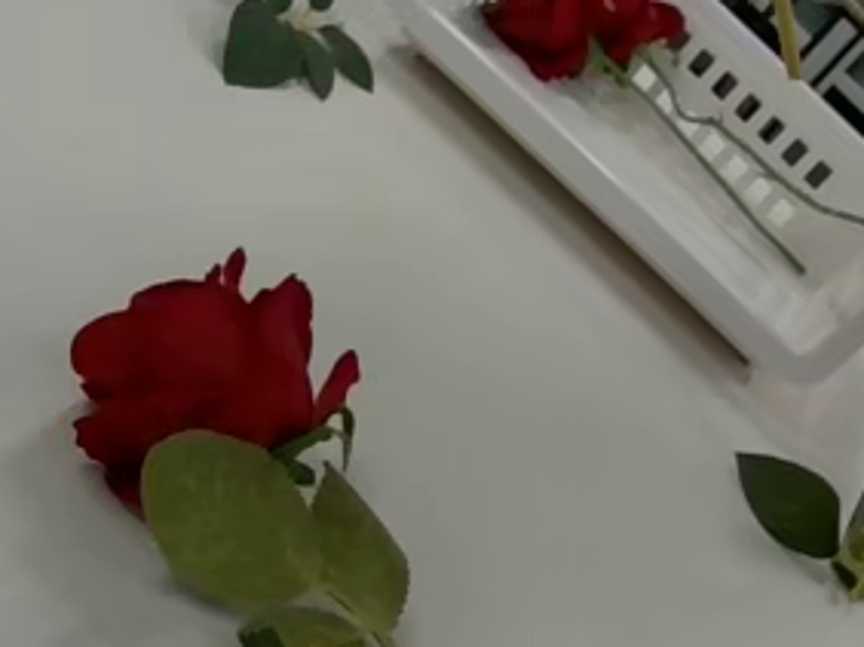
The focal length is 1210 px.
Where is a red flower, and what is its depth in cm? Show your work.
Location: (197, 360)
Endpoints: (75, 424), (310, 327)
Apparent span = √((310 − 75)² + (424 − 327)²) = 254 px
Actual span ≈ 7.8 cm
Depth = focal length × actual span / apparent span = 1210 × 7.8 / 254 = 37.2 cm
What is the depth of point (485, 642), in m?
0.43
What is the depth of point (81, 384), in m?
0.36
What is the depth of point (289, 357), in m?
0.37
